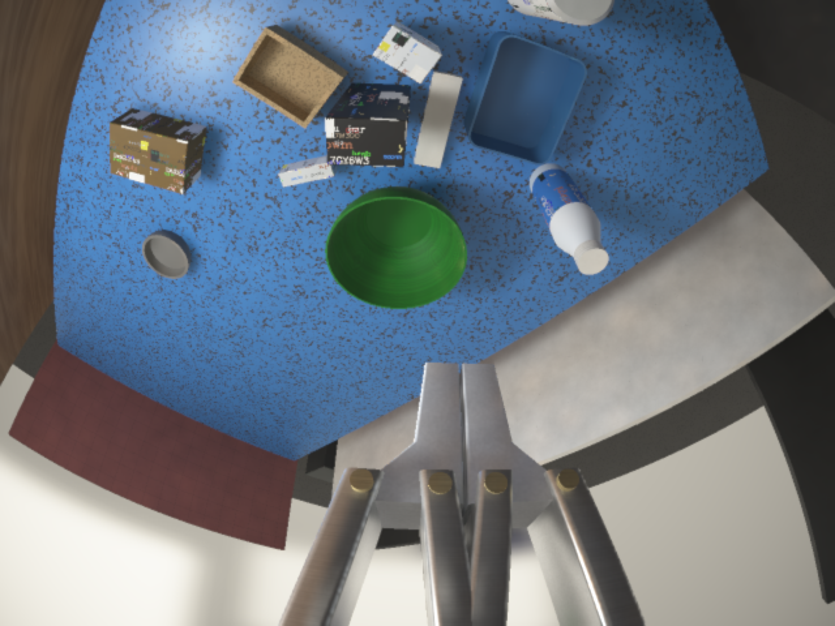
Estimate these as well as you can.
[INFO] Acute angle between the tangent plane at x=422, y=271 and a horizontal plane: 62°
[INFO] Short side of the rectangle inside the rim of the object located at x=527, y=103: 9 cm
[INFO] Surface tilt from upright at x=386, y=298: 9°
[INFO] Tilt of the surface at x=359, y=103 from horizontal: 90°
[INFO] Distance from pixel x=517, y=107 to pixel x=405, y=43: 15 cm
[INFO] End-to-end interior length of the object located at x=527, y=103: 11 cm
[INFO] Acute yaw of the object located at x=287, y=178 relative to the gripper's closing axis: 9°
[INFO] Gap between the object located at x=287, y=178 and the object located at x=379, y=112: 5 cm
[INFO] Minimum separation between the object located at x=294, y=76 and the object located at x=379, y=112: 1 cm
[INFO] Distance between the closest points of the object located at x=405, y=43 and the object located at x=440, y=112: 1 cm
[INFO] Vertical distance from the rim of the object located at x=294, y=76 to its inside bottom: 3 cm
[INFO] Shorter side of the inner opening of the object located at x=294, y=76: 6 cm
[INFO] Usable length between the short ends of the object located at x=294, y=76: 8 cm
